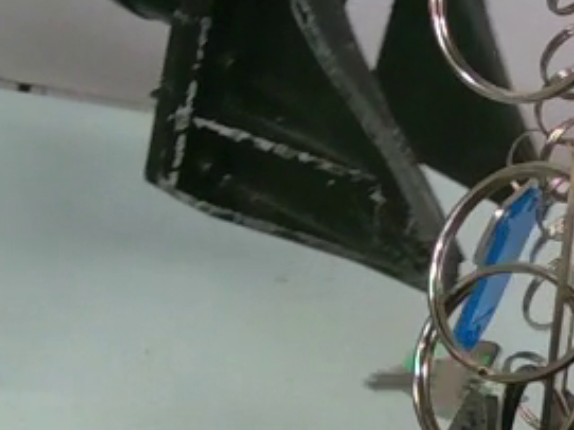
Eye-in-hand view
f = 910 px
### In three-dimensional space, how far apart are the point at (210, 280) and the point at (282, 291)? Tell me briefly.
~2.0 inches

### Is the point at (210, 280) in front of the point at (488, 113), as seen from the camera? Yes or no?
no

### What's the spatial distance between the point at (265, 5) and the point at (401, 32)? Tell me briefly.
Around 3.5 inches, point to point.

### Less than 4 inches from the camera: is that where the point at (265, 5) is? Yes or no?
no

